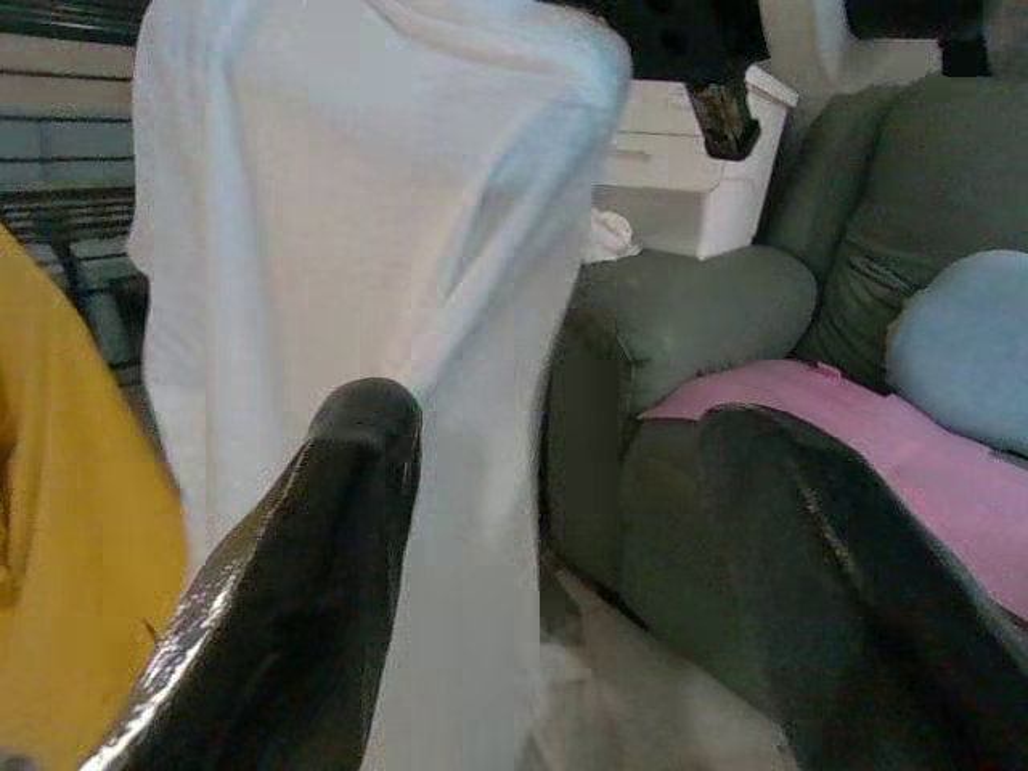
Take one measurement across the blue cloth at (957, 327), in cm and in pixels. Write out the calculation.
True span: about 24.5 cm
Opposite edges: (957, 262), (957, 432)
Apparent span = 432 - 262 = 170 px
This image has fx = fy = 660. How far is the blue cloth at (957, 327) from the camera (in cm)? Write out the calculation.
Depth = focal length * true span / apparent span = 660 * 24.5 / 170 = 95.1 cm
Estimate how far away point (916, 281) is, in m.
0.990
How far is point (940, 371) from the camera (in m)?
0.916
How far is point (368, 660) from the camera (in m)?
0.072
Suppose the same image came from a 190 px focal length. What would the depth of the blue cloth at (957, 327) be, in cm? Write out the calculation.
Depth = focal length * true span / apparent span = 190 * 24.5 / 170 = 27.4 cm
